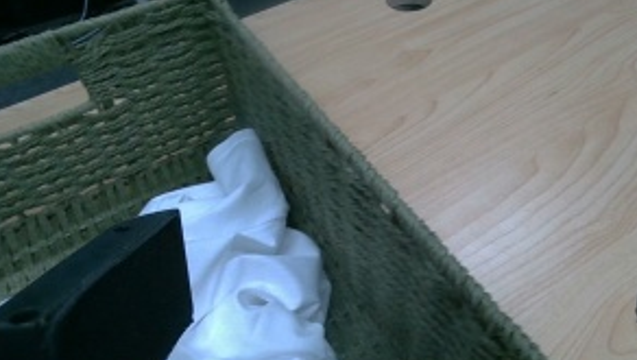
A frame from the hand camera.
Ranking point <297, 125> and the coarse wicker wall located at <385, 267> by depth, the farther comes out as point <297, 125>.
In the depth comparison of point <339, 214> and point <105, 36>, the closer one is point <339, 214>.
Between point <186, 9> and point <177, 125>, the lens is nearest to point <186, 9>.
